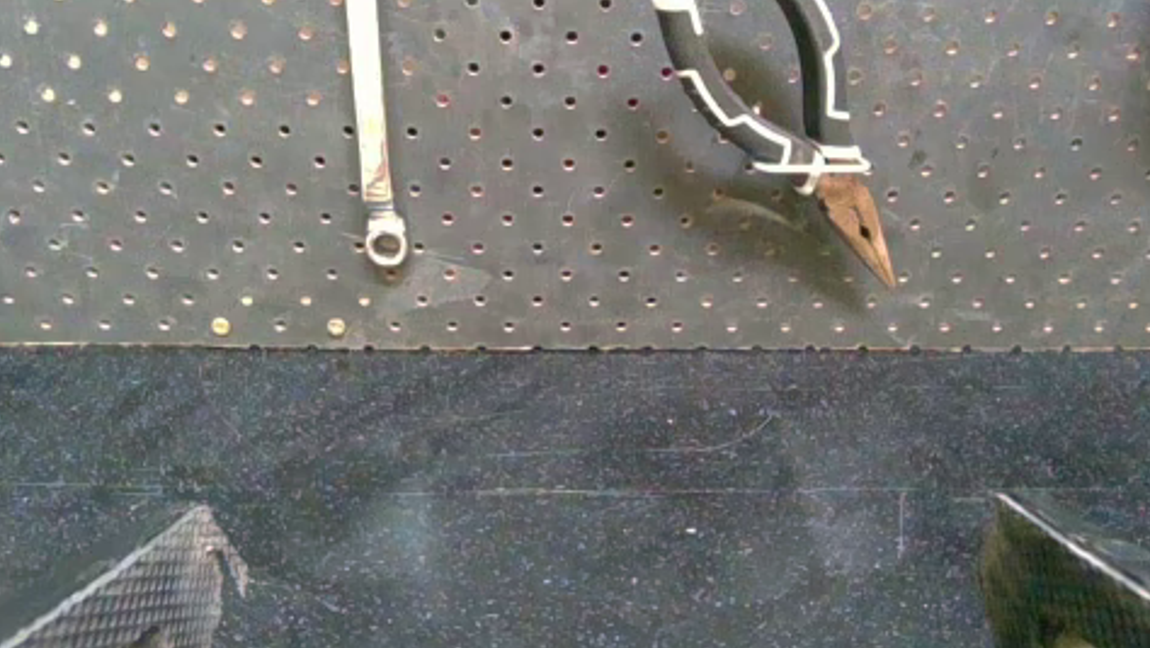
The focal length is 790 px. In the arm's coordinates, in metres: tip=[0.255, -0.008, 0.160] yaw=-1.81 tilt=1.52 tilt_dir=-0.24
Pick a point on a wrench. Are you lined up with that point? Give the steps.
Wrench: at (360, 37)
Going straight down, the gripper lands: below the picture
Error right in the picture ~ -0.101 m
Error up in the picture ~ 0.234 m
Picture right, in the arm's axes = (cos(yaw), sin(yaw)) = (cos(-1.81), sin(-1.81)) = (-0.237, -0.972)
Picture up, in the arm's axes = (-sin(yaw), cos(yaw)) = (0.972, -0.237)
Move = error right * picture right + error up * picture up = -0.101 * (-0.237, -0.972) + 0.234 * (0.972, -0.237) = (0.251, 0.043) m
Target = tip + move = (0.255, -0.008) + (0.251, 0.043) = (0.506, 0.035) m
Length of the move = sqrt(0.251**2 + 0.043**2) = 0.255 m
Lined up (within 0.02 m)? 0.255 >= 0.02, so no
